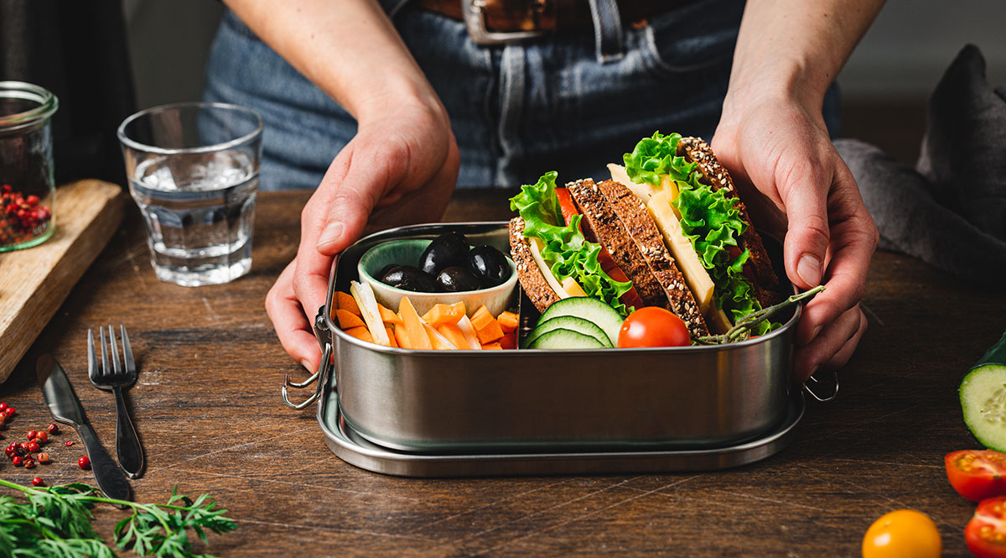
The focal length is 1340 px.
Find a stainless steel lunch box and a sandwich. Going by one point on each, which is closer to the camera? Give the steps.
Stainless steel lunch box: pixel (549, 383), depth ≈ 48.7 cm
Sandwich: pixel (647, 239), depth ≈ 55.1 cm
Compare the depths: 48.7 < 55.1
Closer to the camera: stainless steel lunch box
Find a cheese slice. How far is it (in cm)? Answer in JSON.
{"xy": [676, 242], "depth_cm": 55.4}
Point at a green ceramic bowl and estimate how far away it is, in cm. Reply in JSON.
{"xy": [427, 299], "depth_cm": 54.1}
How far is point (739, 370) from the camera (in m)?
0.488
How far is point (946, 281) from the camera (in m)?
0.646
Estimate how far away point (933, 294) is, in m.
0.635
